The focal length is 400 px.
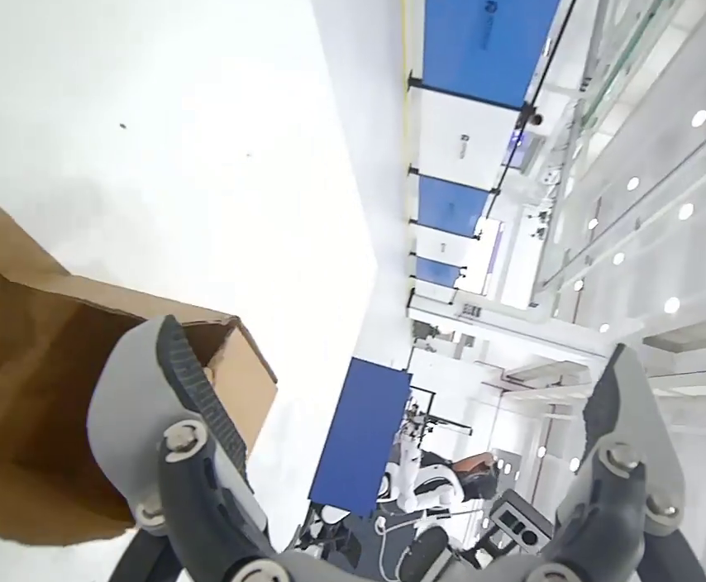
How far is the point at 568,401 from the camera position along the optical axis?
751.0cm

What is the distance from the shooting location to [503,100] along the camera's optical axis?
3.430 metres

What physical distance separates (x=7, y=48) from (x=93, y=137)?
1.77 inches

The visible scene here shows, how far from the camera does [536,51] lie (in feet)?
9.645

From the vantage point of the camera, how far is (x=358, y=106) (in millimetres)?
2585

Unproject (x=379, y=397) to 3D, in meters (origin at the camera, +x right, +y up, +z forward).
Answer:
(0.112, -0.448, 1.642)

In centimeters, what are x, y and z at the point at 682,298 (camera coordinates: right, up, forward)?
(465.0, -5.7, 498.4)

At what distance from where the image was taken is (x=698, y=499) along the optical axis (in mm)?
4866

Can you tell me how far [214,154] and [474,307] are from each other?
728.4cm

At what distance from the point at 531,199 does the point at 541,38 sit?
4140 millimetres

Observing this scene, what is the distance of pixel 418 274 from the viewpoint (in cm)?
679.7

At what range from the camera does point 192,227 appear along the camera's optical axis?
0.868 ft

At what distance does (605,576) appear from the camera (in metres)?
0.055

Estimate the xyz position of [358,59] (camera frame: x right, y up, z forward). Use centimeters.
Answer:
(3.3, 130.1, 233.7)

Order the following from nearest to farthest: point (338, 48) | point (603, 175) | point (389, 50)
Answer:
1. point (338, 48)
2. point (389, 50)
3. point (603, 175)

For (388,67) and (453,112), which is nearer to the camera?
(388,67)

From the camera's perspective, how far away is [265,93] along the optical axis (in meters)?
0.303

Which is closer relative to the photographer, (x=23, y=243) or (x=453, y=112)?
(x=23, y=243)

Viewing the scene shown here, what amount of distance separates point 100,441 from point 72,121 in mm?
146

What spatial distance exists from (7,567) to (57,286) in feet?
0.455

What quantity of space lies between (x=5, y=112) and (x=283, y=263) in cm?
26.8

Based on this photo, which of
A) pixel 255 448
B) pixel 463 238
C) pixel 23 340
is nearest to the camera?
pixel 23 340

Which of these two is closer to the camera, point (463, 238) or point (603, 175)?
point (463, 238)
